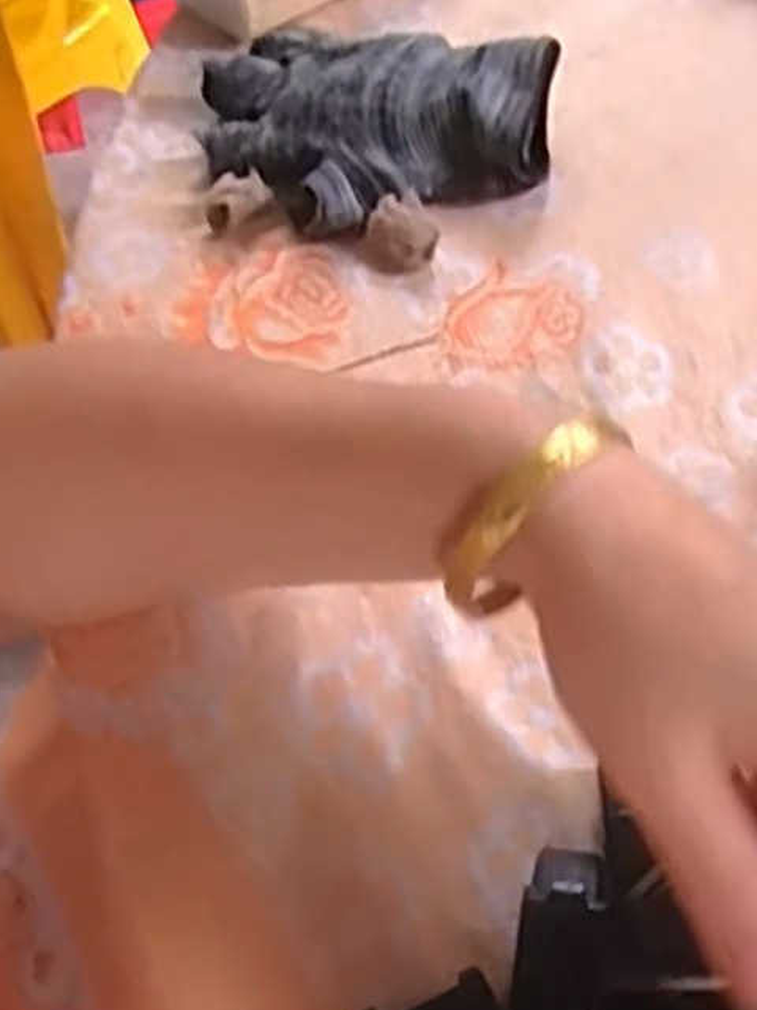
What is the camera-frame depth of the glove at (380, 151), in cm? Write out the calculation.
Opposite edges: (198, 142), (550, 155)
Real size across the line of sight ≈ 13.8 cm
Size in pixels = sqrt((550 - 198)^2 + (155 - 142)^2) = 352 px
Focal length ≈ 1100 px
Depth = focal length * real size / size in pixels = 1100 * 13.8 / 352 = 43.1 cm
